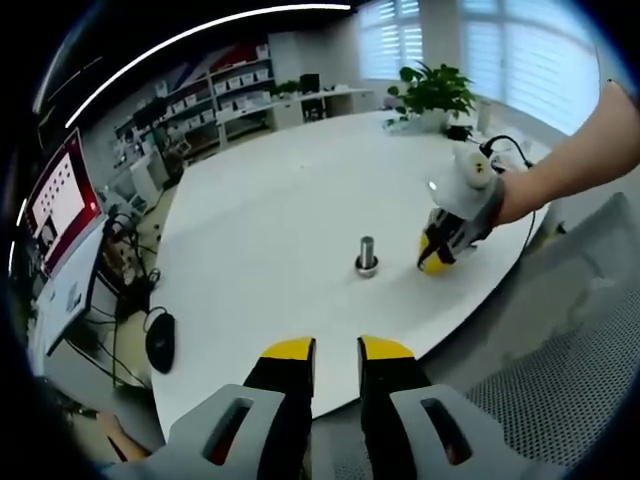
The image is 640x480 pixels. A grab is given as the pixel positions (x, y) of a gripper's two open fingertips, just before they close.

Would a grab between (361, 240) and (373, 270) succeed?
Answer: Yes

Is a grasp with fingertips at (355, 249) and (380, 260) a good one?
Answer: Yes

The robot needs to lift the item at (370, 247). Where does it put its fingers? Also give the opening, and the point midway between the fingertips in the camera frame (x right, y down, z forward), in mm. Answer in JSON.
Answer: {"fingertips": [[354, 254], [379, 256]], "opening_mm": 37, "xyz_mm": [50, 17, 307]}

